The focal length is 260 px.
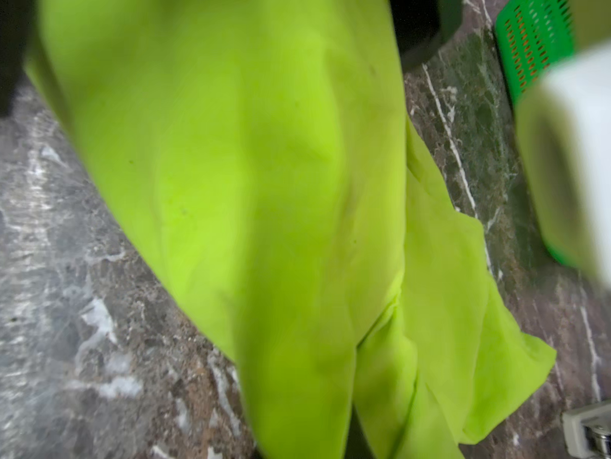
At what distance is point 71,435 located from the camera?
0.105m

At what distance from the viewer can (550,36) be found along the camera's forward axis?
0.933ft

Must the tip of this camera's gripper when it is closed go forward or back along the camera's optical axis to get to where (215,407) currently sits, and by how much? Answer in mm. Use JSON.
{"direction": "forward", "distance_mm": 33}

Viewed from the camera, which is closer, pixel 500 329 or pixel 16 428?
pixel 16 428

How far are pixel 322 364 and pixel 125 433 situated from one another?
0.100 m

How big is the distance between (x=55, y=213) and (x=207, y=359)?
0.311 feet

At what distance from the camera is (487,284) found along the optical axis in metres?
0.209

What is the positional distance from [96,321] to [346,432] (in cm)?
11.7

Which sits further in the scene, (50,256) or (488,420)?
(488,420)

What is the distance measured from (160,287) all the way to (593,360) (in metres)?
0.435

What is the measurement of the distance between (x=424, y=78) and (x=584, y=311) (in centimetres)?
31.0

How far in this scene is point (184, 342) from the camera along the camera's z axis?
12.8cm

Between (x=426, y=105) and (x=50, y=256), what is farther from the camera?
(x=426, y=105)

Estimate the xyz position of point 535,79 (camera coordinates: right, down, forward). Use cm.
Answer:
(26.7, -16.2, 29.9)

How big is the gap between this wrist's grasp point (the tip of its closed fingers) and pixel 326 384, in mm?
20

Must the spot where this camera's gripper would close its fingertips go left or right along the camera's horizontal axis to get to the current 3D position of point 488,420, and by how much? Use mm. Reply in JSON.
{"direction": "right", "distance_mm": 136}

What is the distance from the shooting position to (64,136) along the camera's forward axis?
0.123 meters

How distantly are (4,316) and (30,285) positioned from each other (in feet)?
0.042

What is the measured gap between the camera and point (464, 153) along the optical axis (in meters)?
0.258

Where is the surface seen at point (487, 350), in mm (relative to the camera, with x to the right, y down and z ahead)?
(143, 88, 201)

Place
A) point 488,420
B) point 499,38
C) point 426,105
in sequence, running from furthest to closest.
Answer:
1. point 499,38
2. point 426,105
3. point 488,420

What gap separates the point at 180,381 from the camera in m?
0.124

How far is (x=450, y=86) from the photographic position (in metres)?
0.270

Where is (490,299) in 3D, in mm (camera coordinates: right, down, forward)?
(151, 53, 210)

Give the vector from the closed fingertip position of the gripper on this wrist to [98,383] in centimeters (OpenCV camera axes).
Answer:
(-9.1, 1.2, 1.7)

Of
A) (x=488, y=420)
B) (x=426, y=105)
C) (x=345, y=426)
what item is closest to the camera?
(x=345, y=426)

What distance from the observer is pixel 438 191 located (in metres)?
0.208
